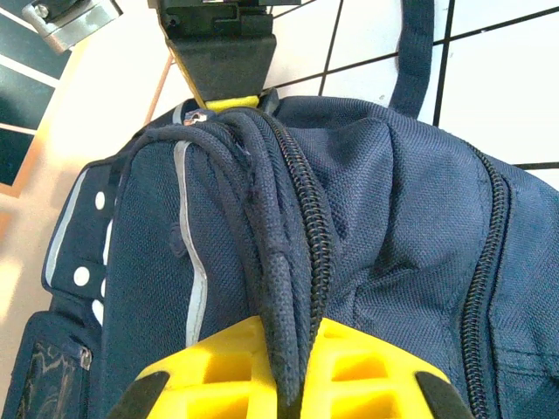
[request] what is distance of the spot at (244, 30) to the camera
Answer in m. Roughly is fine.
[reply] The distance between the camera and the spot at (244, 30) comes out to 0.19 m.
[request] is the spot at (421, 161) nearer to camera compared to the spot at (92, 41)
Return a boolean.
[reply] true
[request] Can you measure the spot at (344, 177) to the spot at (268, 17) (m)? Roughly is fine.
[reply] The distance of the spot at (344, 177) from the spot at (268, 17) is about 0.13 m.
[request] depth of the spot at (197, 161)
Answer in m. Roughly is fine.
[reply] Looking through the camera, the spot at (197, 161) is about 0.12 m away.
